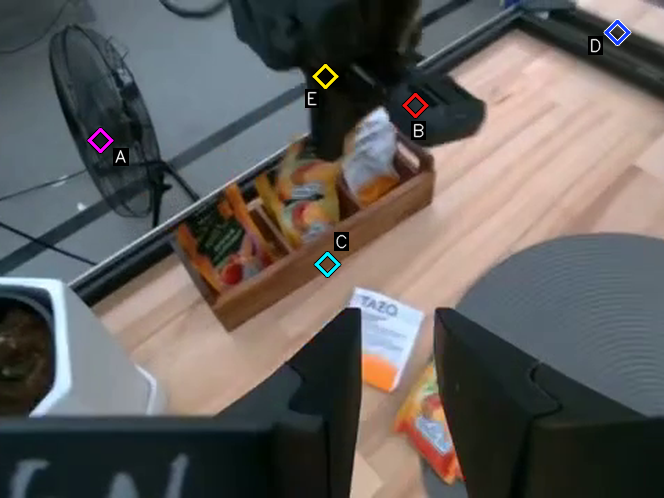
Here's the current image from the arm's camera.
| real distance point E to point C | 19 cm |
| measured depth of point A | 134 cm |
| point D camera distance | 57 cm |
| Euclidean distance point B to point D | 52 cm |
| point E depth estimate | 27 cm |
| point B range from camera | 23 cm |
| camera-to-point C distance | 43 cm |
